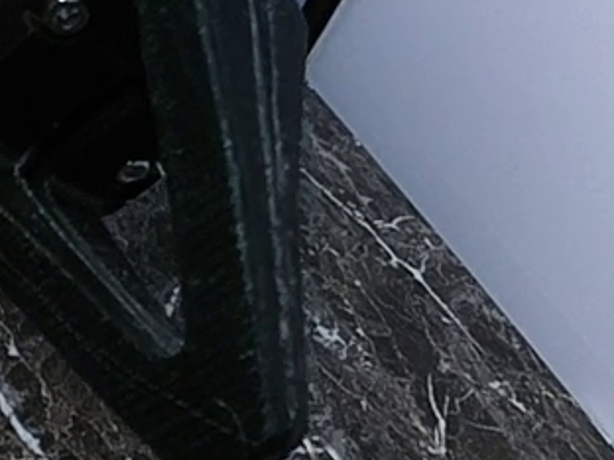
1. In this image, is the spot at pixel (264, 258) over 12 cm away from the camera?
no
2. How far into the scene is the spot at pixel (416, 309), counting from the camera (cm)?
Close to 60.3 cm.
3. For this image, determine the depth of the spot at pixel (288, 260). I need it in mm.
84 mm from the camera.
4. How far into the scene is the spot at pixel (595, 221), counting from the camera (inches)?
Its depth is about 24.9 in.
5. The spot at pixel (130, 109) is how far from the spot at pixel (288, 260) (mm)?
Around 39 mm.
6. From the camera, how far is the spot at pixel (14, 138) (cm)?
The spot at pixel (14, 138) sits about 9.7 cm away.
